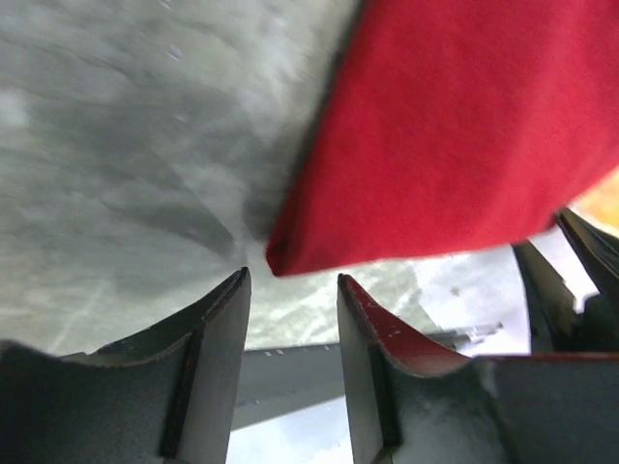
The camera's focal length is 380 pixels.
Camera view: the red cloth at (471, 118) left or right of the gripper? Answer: right
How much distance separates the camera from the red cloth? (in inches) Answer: 5.1
